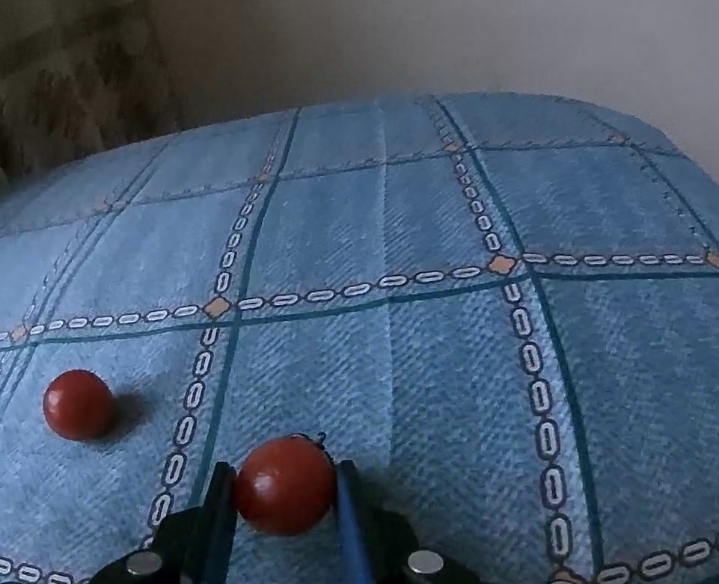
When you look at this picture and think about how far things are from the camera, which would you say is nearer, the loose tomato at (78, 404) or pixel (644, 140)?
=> The loose tomato at (78, 404).
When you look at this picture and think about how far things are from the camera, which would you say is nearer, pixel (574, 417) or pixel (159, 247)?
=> Pixel (574, 417).
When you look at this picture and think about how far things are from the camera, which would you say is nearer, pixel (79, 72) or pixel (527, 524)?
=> Pixel (527, 524).
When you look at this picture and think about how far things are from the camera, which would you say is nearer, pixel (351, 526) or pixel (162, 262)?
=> Pixel (351, 526).
